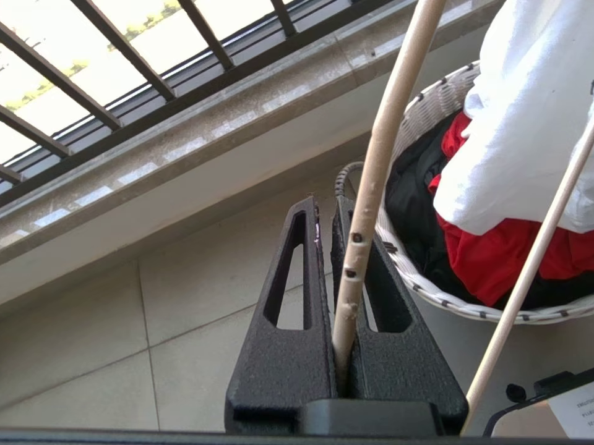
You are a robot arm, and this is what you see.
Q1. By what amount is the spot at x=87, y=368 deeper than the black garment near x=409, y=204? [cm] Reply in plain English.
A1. I'd say 42.0 centimetres.

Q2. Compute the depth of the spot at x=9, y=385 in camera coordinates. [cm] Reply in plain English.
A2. Around 106.9 centimetres.

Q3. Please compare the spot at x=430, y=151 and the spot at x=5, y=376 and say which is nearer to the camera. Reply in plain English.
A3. The spot at x=430, y=151 is closer.

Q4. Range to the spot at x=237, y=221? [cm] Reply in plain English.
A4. The spot at x=237, y=221 sits about 103.0 centimetres away.

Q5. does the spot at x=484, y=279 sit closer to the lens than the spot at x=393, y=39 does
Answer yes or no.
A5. yes

